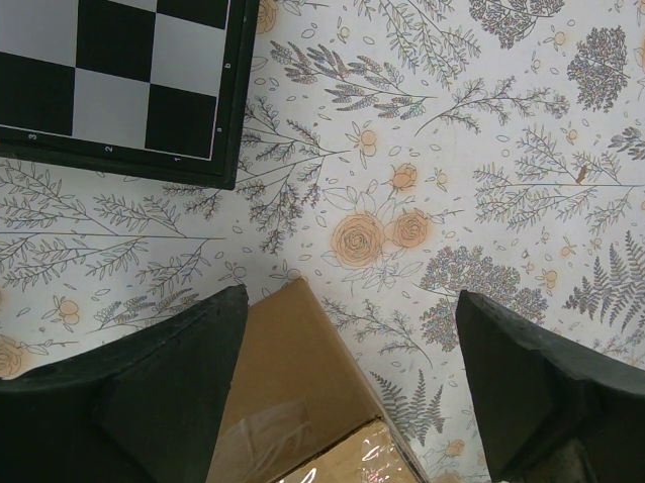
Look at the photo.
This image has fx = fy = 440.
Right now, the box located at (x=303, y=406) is 6 cm from the gripper tips.
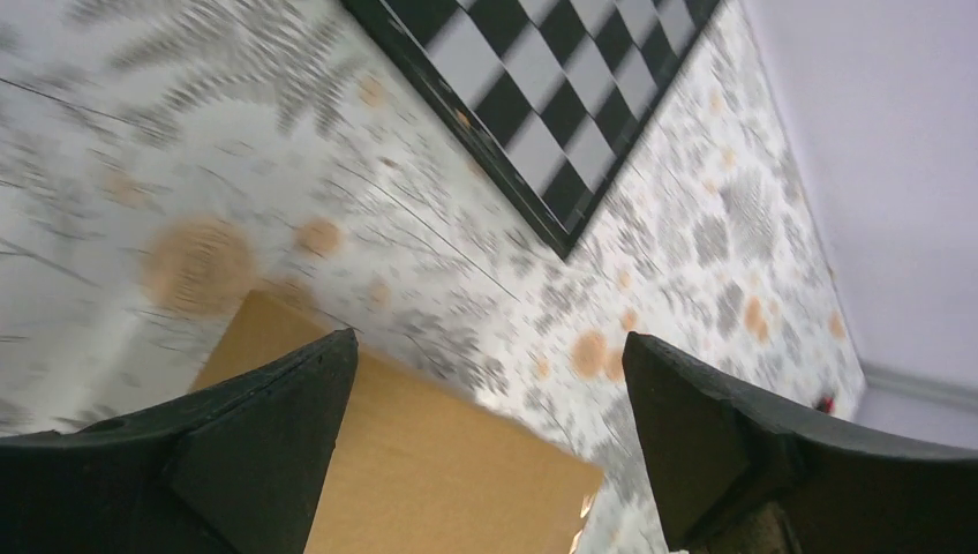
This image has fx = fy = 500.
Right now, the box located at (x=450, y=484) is 9 cm from the gripper tips.
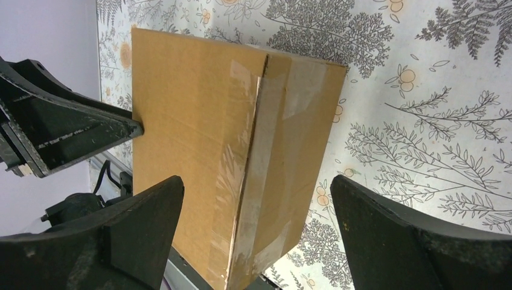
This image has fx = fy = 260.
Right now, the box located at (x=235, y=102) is 5 cm from the gripper tips.
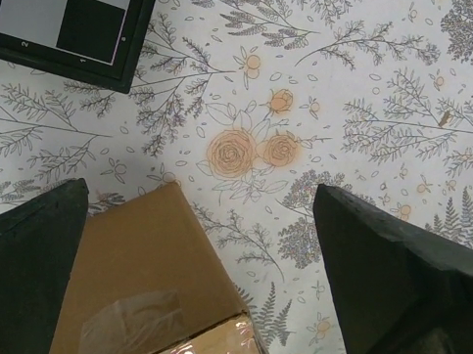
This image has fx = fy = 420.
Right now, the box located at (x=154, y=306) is 7 cm from the gripper tips.
